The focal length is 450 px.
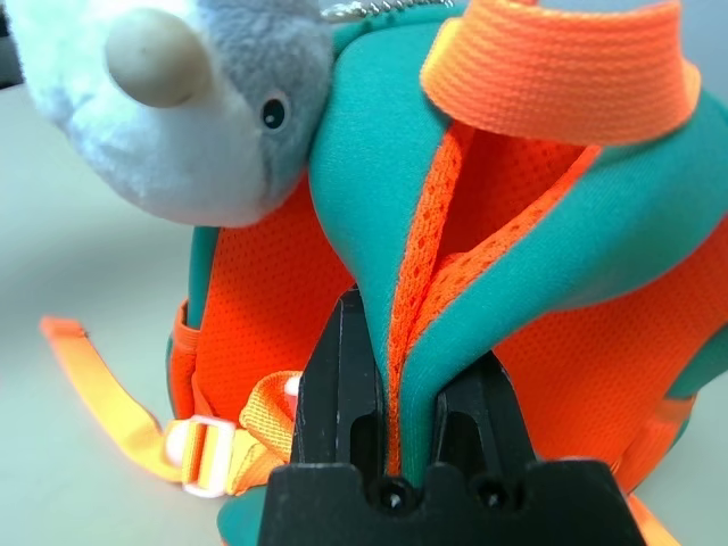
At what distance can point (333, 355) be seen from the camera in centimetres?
9.2

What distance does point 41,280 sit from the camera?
39.4cm

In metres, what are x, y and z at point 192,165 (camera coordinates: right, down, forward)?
(-0.039, -0.025, 0.105)

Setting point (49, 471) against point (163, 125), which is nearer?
point (163, 125)

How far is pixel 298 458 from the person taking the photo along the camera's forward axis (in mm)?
76

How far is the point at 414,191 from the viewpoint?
96 mm

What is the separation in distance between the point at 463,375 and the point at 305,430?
32 millimetres

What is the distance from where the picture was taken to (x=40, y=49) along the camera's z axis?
0.10 meters

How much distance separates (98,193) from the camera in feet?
1.66

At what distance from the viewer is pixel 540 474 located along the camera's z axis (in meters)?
0.07

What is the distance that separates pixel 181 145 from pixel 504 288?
7.7cm

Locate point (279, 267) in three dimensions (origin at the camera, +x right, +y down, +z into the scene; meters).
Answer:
(-0.027, -0.002, 0.152)

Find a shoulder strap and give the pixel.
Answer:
(456, 283)

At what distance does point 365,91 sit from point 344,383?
0.07 metres

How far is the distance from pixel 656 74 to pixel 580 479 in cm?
6.9

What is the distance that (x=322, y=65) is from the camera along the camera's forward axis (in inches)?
4.37

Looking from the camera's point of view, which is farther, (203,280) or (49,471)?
(49,471)

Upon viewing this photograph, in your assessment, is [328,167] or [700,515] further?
[700,515]
